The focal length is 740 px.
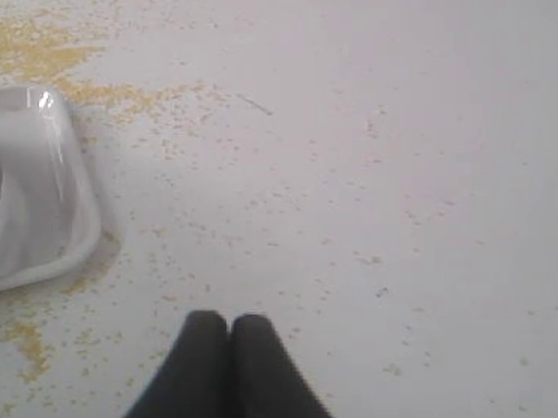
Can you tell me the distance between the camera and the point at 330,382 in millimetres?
318

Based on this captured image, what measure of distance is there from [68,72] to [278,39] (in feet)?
0.528

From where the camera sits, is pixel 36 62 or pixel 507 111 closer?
pixel 507 111

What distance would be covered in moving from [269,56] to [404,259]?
9.03 inches

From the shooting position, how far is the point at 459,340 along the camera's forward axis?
1.105 ft

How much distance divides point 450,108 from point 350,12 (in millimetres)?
157

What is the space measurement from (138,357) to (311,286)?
8.9cm

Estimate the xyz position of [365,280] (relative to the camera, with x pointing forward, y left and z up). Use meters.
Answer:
(0.365, -0.042, -0.035)

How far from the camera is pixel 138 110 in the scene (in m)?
0.486

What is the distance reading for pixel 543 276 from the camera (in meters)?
0.368

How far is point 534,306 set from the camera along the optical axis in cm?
35.3

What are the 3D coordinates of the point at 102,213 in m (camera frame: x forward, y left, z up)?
(0.401, 0.097, -0.003)

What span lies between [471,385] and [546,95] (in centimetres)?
25.2

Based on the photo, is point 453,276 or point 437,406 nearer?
point 437,406

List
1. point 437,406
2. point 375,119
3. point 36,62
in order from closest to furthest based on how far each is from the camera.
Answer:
1. point 437,406
2. point 375,119
3. point 36,62

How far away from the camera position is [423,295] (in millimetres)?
357

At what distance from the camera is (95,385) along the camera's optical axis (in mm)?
313

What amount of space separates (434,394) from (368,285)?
0.214 ft

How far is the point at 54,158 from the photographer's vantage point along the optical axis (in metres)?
0.438

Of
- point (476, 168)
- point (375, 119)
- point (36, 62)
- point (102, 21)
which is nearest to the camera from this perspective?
point (476, 168)

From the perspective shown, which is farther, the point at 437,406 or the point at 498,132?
the point at 498,132

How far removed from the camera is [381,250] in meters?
0.380

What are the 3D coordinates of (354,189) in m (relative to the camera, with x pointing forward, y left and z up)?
(0.419, -0.042, 0.011)
